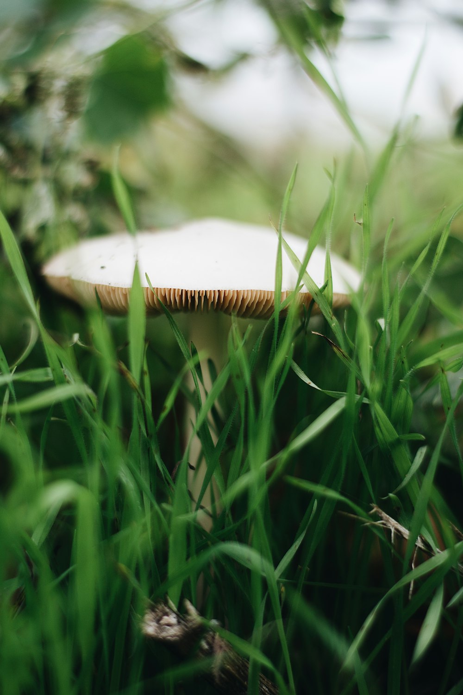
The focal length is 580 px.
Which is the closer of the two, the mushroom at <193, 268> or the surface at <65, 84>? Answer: The mushroom at <193, 268>
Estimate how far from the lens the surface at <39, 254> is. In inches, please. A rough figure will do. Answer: 10 in
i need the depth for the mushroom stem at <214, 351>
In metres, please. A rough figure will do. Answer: 0.21 m
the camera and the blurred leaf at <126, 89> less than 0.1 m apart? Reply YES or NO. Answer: NO
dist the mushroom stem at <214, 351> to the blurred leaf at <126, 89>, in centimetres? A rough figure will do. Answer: 13 cm
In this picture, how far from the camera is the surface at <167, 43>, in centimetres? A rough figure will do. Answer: 30 cm
